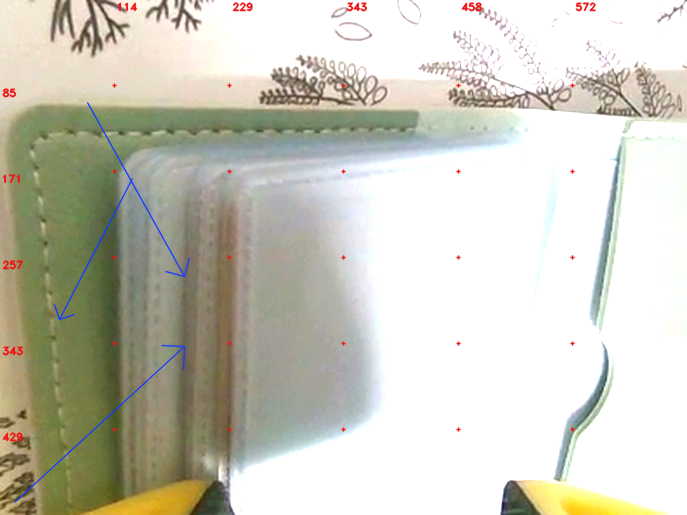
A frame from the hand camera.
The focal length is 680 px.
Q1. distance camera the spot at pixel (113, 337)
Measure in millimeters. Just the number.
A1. 90

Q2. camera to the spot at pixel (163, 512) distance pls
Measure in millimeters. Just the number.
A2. 79

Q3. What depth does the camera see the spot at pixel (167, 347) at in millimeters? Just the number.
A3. 87

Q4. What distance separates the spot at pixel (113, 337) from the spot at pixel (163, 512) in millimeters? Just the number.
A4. 24

